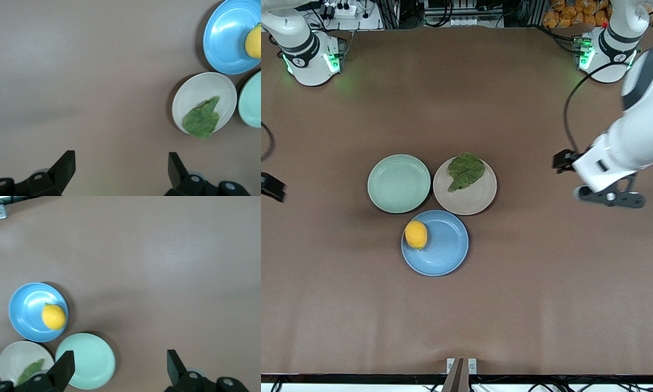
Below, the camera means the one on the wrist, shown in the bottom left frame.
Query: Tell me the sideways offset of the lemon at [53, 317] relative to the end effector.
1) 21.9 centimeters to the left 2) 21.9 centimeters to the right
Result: 1
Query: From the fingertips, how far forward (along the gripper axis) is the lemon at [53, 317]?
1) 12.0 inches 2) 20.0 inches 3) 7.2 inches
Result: 1
